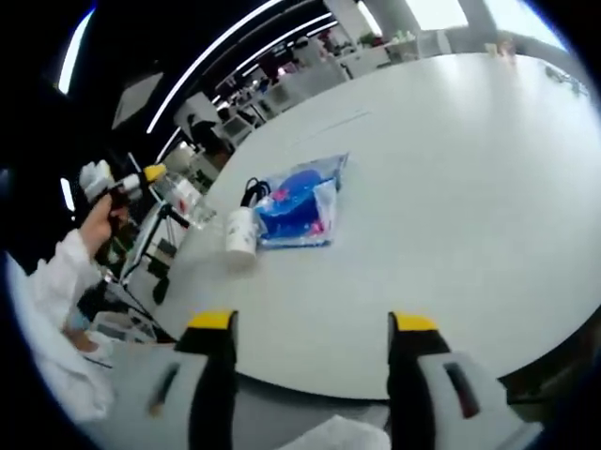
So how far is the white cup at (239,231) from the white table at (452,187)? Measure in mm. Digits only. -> 314
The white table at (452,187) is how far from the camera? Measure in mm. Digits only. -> 196
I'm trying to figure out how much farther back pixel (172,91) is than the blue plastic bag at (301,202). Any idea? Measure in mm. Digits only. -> 2649
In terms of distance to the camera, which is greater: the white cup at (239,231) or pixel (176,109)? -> pixel (176,109)
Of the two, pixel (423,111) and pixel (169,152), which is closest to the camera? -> pixel (423,111)
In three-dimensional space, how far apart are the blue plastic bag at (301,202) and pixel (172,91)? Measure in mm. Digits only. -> 5228
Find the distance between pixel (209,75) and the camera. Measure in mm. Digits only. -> 3839
